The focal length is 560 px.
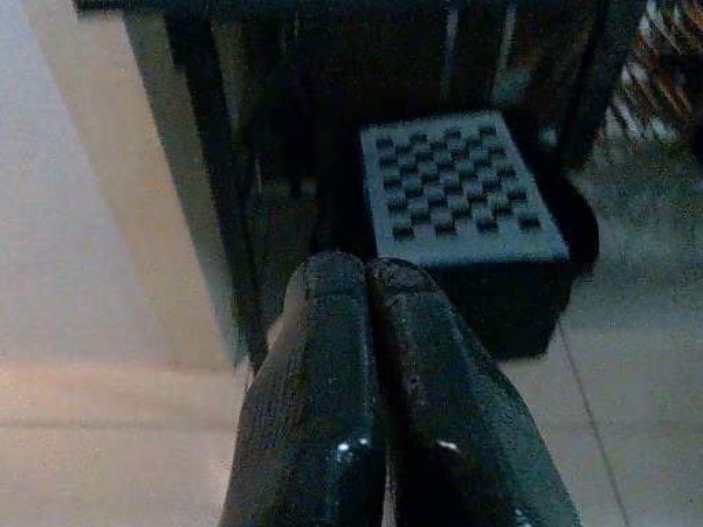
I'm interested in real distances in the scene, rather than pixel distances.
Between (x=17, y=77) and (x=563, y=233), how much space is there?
0.783 m

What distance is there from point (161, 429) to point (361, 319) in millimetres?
874

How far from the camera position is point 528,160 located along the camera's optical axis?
101.8 cm

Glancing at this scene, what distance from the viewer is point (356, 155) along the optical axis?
1.045m

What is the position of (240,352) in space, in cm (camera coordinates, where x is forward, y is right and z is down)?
(94.8, -19.4, 15.3)

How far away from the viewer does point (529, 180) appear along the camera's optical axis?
93.2cm

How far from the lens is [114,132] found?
1.955 feet

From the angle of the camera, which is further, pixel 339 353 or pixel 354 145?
pixel 354 145

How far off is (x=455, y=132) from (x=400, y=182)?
0.581ft

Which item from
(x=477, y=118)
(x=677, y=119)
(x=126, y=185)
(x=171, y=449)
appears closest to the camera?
(x=126, y=185)

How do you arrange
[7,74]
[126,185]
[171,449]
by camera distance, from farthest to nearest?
[171,449], [126,185], [7,74]

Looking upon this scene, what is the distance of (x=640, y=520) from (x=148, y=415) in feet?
2.437

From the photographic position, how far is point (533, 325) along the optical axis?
0.908 meters

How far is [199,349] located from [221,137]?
457 mm

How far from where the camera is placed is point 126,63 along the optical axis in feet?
1.737

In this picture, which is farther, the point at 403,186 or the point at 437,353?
the point at 403,186

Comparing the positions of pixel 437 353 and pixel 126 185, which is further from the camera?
pixel 126 185

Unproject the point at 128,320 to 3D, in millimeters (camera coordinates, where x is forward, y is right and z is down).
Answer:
(872, -364, 93)

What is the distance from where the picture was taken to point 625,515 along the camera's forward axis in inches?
32.24

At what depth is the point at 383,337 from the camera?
0.075m

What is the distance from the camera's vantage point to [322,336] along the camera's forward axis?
6.8 cm

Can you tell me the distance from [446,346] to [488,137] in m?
1.006

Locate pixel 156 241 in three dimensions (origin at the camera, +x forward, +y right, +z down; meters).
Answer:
(0.730, -0.266, -0.030)
